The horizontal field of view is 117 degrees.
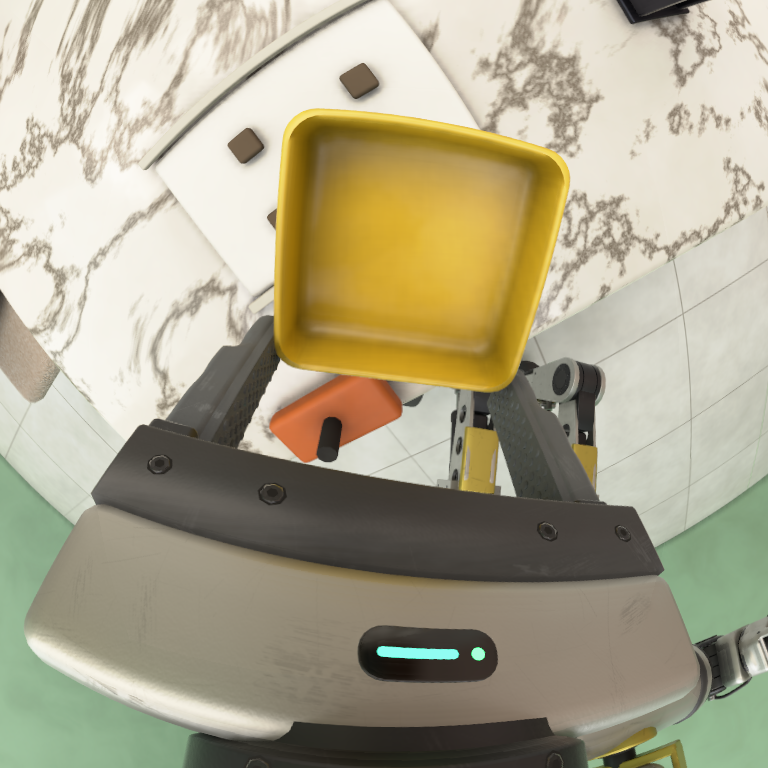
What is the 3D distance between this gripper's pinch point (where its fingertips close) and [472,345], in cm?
3.6

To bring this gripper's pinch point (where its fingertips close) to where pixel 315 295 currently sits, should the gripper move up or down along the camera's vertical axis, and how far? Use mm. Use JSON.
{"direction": "up", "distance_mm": 27}

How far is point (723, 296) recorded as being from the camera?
102.7 centimetres

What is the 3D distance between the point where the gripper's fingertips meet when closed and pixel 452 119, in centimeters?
21.6

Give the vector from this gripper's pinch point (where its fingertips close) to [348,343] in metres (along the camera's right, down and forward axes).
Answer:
(-0.018, -0.008, 0.000)

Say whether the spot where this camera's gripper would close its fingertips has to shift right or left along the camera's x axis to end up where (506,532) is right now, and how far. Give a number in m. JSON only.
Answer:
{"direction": "right", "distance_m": 0.019}

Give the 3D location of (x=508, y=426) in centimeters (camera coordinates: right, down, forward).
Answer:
(4.6, 1.6, 13.5)

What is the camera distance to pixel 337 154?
11.8 cm

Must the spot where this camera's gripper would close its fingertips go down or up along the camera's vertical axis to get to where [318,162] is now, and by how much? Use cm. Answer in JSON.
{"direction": "up", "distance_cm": 7.2}

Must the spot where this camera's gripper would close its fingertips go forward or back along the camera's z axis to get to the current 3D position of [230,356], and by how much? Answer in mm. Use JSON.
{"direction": "back", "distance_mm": 42}

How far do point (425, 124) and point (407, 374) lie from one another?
0.281ft

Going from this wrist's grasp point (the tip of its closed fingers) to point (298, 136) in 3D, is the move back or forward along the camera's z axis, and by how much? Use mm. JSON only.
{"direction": "back", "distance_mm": 54}

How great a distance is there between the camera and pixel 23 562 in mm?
1410

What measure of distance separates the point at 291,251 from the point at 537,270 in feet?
0.278

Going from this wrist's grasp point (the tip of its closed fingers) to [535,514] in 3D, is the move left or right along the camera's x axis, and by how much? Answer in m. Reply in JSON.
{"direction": "right", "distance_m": 0.026}

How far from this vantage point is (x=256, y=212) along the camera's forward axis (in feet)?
0.902

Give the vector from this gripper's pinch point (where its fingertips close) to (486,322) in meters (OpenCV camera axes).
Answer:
(0.040, -0.017, 0.000)

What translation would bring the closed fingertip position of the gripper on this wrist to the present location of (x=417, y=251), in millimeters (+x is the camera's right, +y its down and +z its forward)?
(10, -42, -15)

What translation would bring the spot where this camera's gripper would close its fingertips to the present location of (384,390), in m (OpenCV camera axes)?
(-0.003, 0.015, 0.198)

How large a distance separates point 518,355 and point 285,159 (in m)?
0.102
